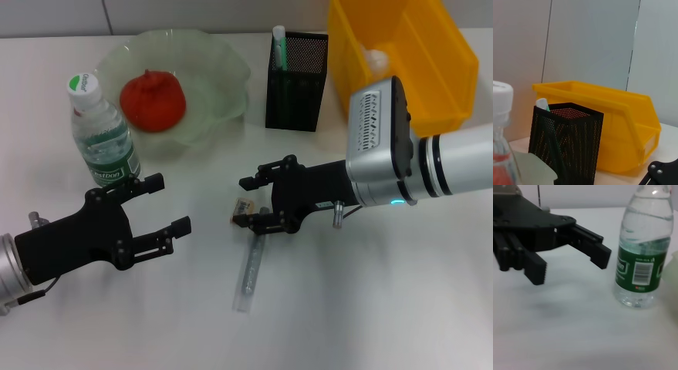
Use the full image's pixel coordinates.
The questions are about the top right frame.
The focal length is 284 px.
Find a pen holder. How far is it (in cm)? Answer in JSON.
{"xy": [564, 143], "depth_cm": 36.7}
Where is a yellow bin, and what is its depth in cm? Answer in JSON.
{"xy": [614, 119], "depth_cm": 46.2}
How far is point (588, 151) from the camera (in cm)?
40.2
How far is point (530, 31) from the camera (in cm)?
54.7
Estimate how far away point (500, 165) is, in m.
0.15
